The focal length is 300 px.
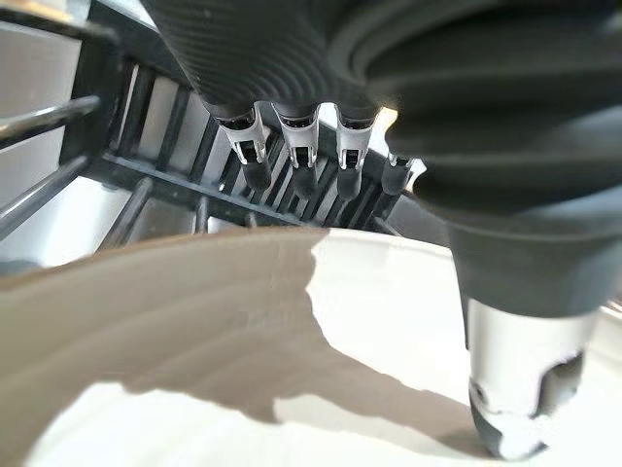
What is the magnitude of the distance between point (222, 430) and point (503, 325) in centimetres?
8.3

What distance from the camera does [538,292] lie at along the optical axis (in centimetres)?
6.0

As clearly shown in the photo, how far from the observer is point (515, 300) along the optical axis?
6.4cm

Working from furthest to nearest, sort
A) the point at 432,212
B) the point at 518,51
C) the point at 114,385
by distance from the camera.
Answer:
1. the point at 114,385
2. the point at 432,212
3. the point at 518,51

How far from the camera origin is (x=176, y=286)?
0.355 feet

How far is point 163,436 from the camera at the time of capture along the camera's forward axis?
86mm

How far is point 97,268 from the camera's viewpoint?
9.0cm

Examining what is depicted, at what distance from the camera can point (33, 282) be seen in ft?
0.259

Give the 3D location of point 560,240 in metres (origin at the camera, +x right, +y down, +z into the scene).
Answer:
(0.042, -0.002, 0.054)

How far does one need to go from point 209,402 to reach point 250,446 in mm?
19

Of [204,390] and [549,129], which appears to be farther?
[204,390]

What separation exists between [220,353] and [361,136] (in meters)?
0.115

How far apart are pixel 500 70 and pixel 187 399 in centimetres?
11.3

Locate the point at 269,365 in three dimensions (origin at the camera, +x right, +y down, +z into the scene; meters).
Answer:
(-0.018, 0.042, 0.113)

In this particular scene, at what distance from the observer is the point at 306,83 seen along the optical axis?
0.078 metres

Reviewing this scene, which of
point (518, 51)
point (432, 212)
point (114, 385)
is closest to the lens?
point (518, 51)

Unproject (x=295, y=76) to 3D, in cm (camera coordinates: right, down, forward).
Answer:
(-0.6, -4.3, 7.6)

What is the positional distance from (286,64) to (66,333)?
93 millimetres

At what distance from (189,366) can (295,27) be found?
0.337 feet

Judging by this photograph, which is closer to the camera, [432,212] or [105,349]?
[432,212]

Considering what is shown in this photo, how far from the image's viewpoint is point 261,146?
14.5cm

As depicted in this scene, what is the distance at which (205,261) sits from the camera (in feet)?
0.372

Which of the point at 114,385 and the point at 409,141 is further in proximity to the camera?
the point at 114,385
